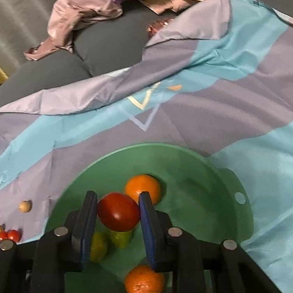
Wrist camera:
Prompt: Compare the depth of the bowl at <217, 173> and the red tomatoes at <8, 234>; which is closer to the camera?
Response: The bowl, by the look of it.

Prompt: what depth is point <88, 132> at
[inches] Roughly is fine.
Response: That's 15 inches.

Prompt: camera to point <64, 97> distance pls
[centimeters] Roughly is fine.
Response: Approximately 47 centimeters.

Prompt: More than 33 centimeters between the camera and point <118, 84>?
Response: Yep

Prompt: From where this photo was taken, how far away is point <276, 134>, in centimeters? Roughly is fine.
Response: Somewhere near 24 centimeters.

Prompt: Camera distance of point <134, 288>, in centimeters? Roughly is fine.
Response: 14 centimeters.

